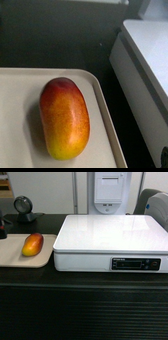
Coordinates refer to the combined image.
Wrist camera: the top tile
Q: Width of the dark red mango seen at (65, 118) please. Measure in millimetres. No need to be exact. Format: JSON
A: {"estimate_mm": 56}
